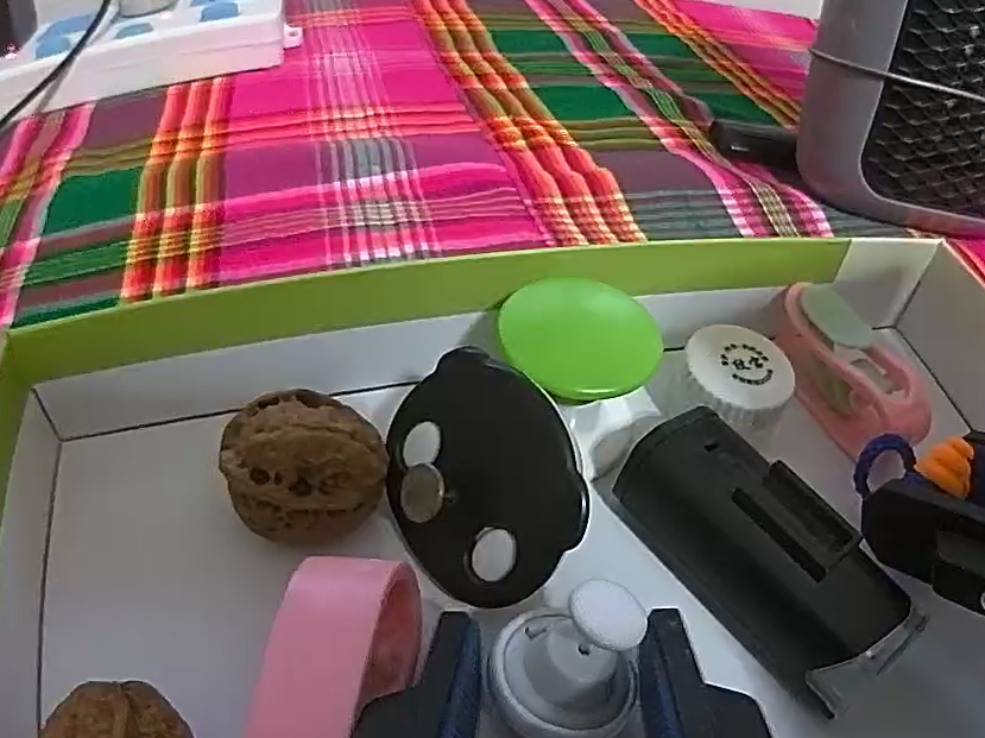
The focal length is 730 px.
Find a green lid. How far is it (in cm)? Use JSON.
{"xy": [580, 339], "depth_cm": 14.1}
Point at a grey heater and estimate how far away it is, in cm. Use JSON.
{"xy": [957, 38], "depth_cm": 18.9}
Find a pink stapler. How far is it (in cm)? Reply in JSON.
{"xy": [857, 386], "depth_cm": 16.3}
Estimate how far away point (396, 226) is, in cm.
20.7
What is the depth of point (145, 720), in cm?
9.2
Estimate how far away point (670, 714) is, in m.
0.091
